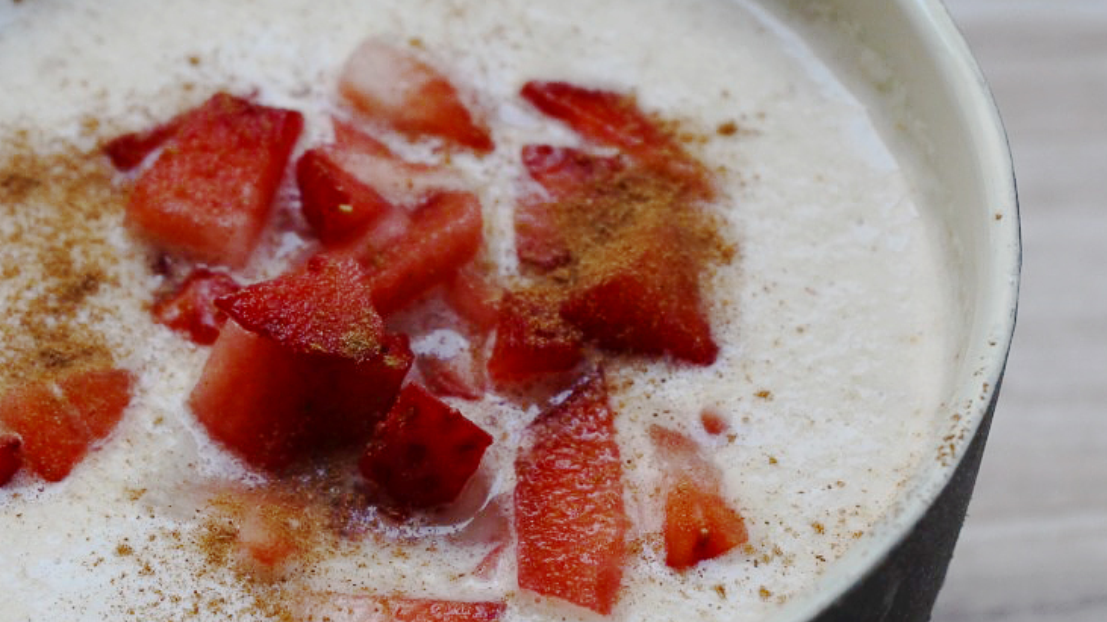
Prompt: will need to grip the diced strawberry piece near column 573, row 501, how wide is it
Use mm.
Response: 10 mm.

